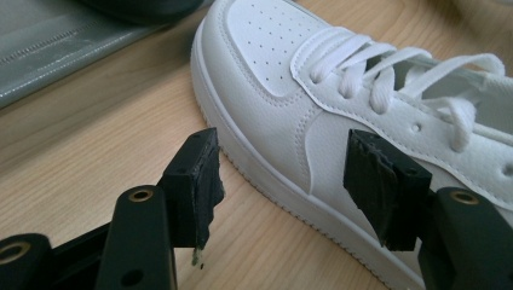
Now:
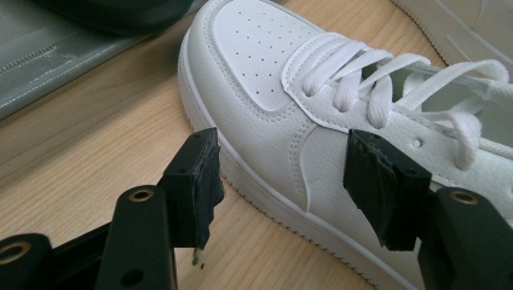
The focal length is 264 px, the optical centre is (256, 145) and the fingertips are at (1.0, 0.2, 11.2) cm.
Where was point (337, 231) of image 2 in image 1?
[337, 214]
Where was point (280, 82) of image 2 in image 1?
[289, 70]
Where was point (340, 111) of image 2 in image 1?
[345, 98]
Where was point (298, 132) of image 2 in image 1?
[304, 116]
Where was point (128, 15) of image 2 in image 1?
[146, 4]
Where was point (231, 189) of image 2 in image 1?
[237, 173]
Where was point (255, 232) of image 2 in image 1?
[259, 215]
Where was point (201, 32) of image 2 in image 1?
[215, 21]
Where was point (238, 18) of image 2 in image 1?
[251, 10]
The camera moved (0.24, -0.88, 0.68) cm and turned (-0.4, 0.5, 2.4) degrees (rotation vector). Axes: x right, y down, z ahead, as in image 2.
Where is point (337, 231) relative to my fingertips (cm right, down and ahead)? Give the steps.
In image 1: (337, 214)
Lens distortion: small
Without the rotation = (337, 214) rotated by (0.4, -0.5, -2.4) degrees = (337, 208)
Disparity in y = 208 - 231 = -23 px
Pixels from centre = 208 - 145 = 63 px
Depth = (focal length × move down - pixels from centre × move ahead) / disparity = (264 × (-0.88) - 63 × 0.68) / (-23) = (-232.32 - 42.84) / (-23) = -275.16 / (-23) = 12.0 cm
Right of the camera = (x - centre x) × depth / focal length = (337 - 256) × 12.0 / 264 = 3.7 cm
Down from the camera = (y - centre y) × depth / focal length = (231 - 145) × 12.0 / 264 = 3.9 cm
From the fingertips = (right, down, depth) - fingertips = (3.7, 3.9, 12.0) - (1.0, 0.2, 11.2) = (2.7, 3.7, 0.8) cm
Between the fingers? no
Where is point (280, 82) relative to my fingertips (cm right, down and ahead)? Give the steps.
In image 1: (289, 70)
Lens distortion: small
Without the rotation = (289, 70) rotated by (0.4, -0.5, -2.4) degrees = (284, 67)
Disparity in y = 67 - 82 = -15 px
Pixels from centre = 67 - 145 = -78 px
Depth = (focal length × move down - pixels from centre × move ahead) / disparity = (264 × (-0.88) - (-78) × 0.68) / (-15) = (-232.32 - (-53.04)) / (-15) = -179.28 / (-15) = 12.0 cm
Right of the camera = (x - centre x) × depth / focal length = (280 - 256) × 12.0 / 264 = 1.1 cm
Down from the camera = (y - centre y) × depth / focal length = (82 - 145) × 12.0 / 264 = -2.9 cm
From the fingertips = (right, down, depth) - fingertips = (1.1, -2.9, 12.0) - (1.0, 0.2, 11.2) = (0.1, -3.1, 0.8) cm
Between the fingers? no
